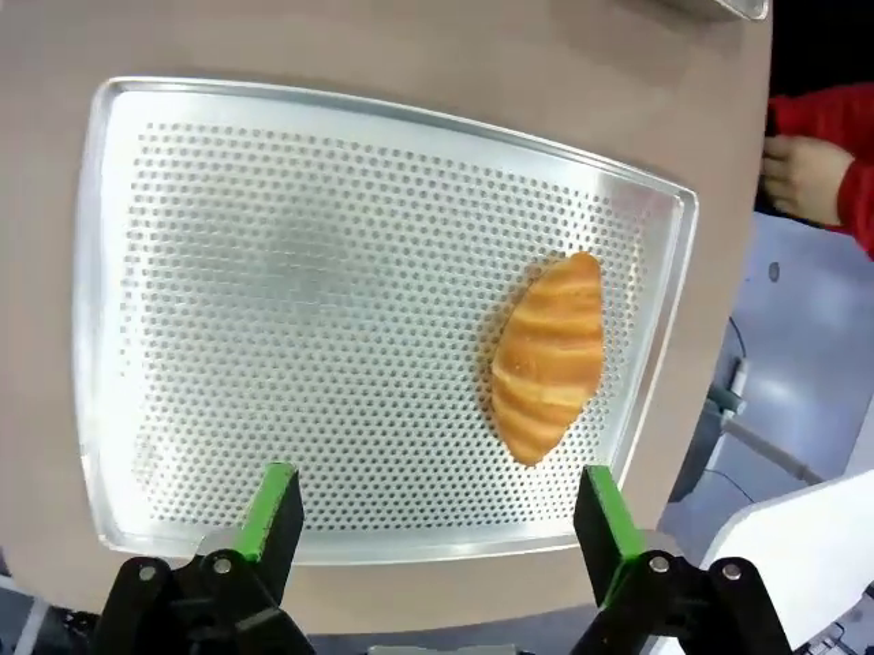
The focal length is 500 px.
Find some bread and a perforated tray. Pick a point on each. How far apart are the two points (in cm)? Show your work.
Bread: pixel (548, 362), depth ~ 29.0 cm
Perforated tray: pixel (305, 262), depth ~ 27.7 cm
Gap across the image ~ 15.4 cm
Depth gap = 29.0 - 27.7 = 1.3 cm
Total distance = sqrt(gap across the image**2 + depth gap**2) = sqrt(15.4**2 + 1.3**2) = 15.5 cm
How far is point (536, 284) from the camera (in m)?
0.308
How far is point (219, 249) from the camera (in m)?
0.259
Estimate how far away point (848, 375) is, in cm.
202.0
